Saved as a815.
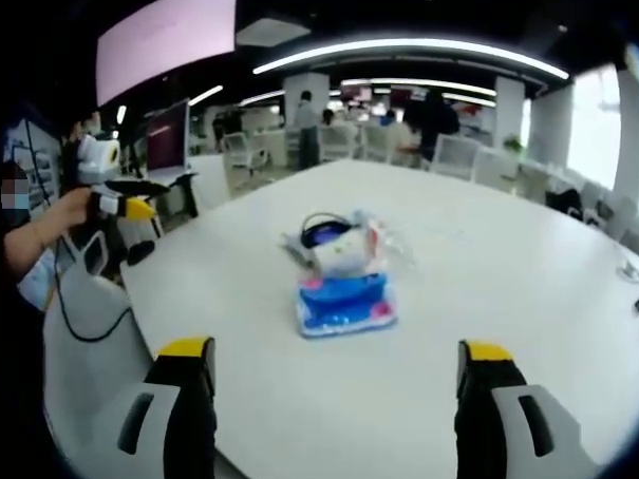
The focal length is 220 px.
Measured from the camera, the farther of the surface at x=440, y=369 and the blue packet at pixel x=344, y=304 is the blue packet at pixel x=344, y=304.
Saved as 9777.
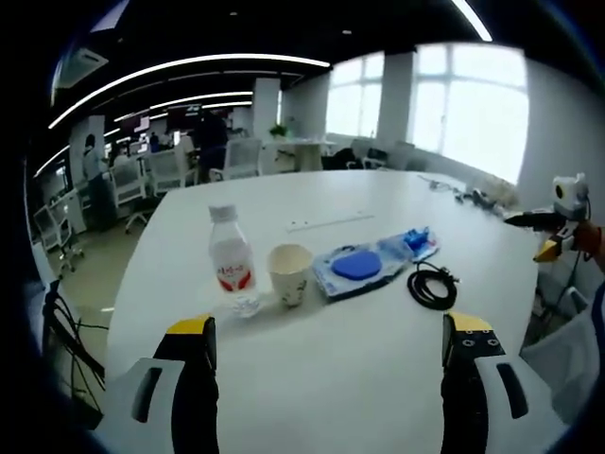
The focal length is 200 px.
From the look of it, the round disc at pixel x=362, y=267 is 15.1 inches from the camera.
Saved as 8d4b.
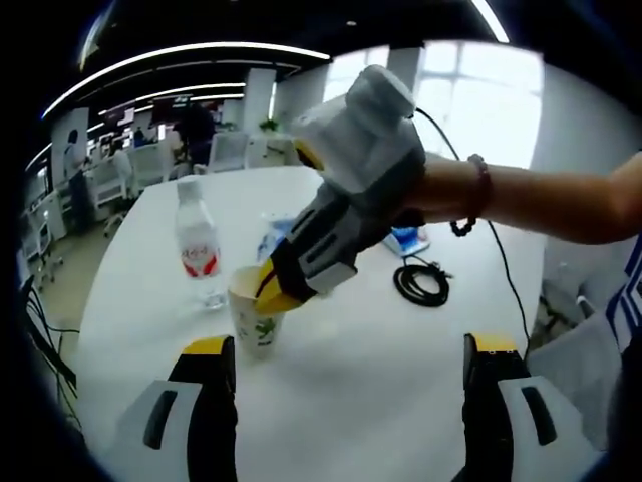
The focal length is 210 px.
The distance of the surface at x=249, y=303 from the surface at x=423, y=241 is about 17.5 inches.
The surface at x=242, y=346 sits 8.1 inches from the camera.
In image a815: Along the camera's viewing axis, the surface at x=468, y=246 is 16.6 inches out.
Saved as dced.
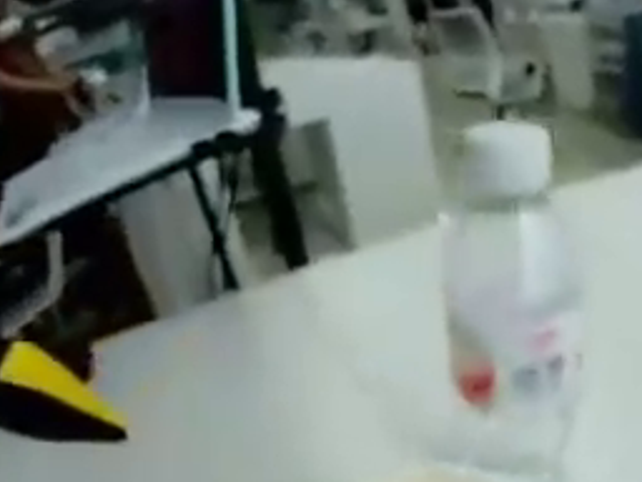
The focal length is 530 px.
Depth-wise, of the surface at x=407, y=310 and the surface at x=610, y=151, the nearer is the surface at x=407, y=310.
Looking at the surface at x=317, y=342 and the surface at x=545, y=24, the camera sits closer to the surface at x=317, y=342.
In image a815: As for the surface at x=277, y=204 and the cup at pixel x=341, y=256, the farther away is the surface at x=277, y=204.
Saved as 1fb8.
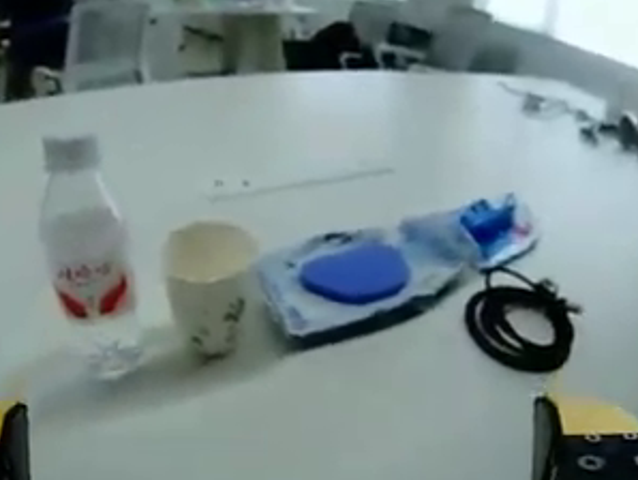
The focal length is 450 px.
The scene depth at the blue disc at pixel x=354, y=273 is 16.3 inches.
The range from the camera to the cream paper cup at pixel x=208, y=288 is 11.0 inches.
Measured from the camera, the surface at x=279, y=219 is 19.9 inches away.
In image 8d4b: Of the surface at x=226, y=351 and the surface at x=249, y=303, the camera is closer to the surface at x=226, y=351.
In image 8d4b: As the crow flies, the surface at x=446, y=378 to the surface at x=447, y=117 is 114.5 inches.
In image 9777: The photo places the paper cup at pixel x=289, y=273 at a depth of 10.2 inches.
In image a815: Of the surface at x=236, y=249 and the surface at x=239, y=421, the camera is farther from the surface at x=236, y=249.
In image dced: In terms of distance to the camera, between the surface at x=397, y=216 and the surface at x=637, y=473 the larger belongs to the surface at x=397, y=216.
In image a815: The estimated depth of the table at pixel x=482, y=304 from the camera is 11.1 inches.
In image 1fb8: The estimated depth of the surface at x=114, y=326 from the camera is 10.4 inches.
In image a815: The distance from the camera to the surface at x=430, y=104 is 84.3 inches.
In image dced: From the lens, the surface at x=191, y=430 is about 12.9 inches away.
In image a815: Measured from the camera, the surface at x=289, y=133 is 152.6 inches away.
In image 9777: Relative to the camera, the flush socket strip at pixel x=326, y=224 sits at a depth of 22.1 inches.
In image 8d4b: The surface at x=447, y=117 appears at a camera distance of 83.0 inches.
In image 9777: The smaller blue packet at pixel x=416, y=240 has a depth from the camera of 18.2 inches.
